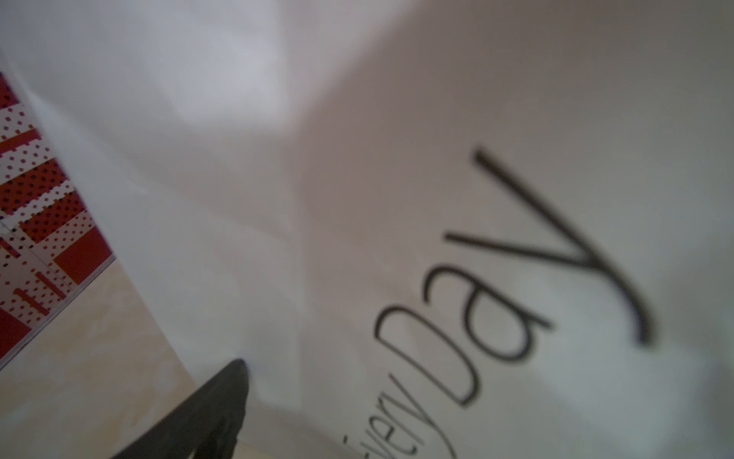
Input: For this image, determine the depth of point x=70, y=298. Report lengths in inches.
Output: 10.9 inches
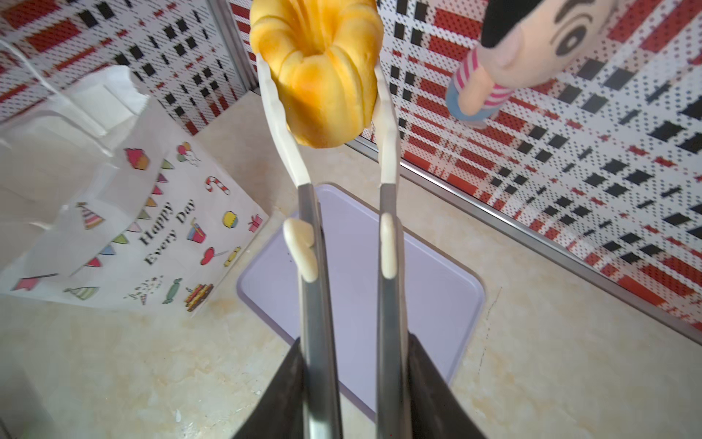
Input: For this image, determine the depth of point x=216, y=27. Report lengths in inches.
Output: 23.3 inches
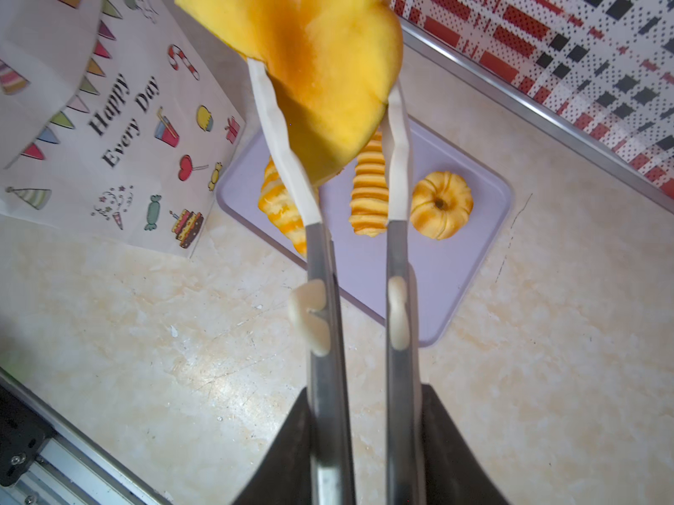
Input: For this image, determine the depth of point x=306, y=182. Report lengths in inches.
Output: 3.8 inches
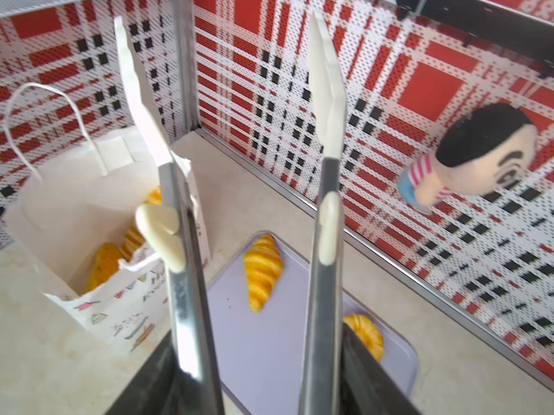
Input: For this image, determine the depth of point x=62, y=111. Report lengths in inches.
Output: 19.6 inches
